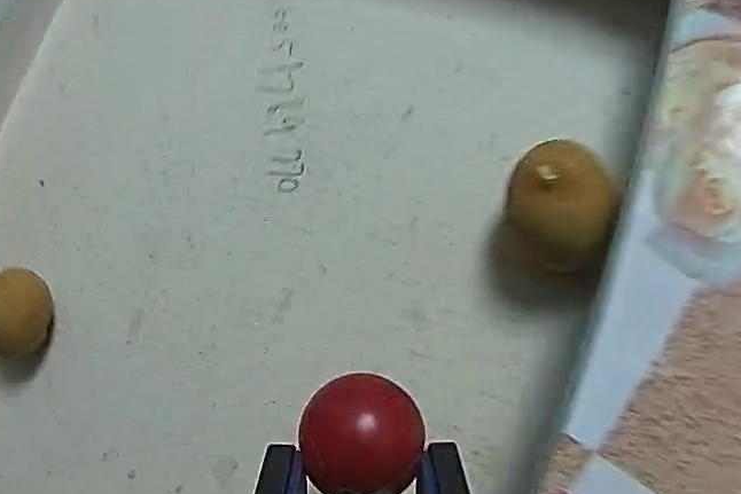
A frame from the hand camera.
The photo places the brown fruit at (561, 204) at a depth of 14 centimeters.
The breadth of the brown fruit at (561, 204) is about 3 centimeters.
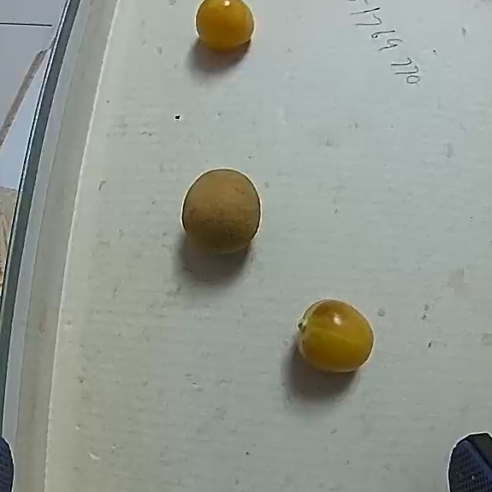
The photo places the yellow fruit at (334, 334) at a depth of 14 centimeters.
The breadth of the yellow fruit at (334, 334) is about 2 centimeters.
